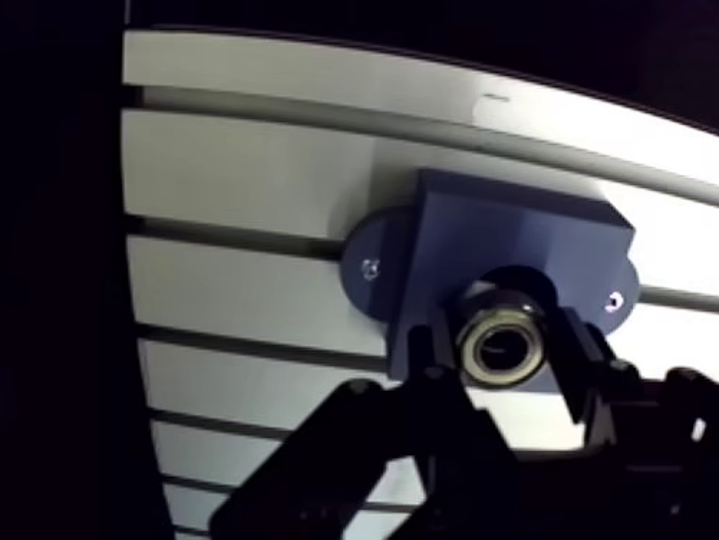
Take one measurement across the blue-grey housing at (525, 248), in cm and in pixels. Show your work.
Physical span: about 10.4 cm
Edge pixels: (343, 289), (630, 226)
Apparent span = sqrt((630 - 343)^2 + (289 - 226)^2) = 294 px
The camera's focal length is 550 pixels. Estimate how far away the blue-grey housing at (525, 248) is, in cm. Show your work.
Distance = focal length * physical span / apparent span = 550 * 10.4 / 294 = 19.5 cm
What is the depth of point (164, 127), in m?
0.17
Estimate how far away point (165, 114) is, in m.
0.17
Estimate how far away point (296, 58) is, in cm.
16.8
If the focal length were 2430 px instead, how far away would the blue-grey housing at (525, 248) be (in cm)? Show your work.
Distance = focal length * physical span / apparent span = 2430 * 10.4 / 294 = 86.0 cm
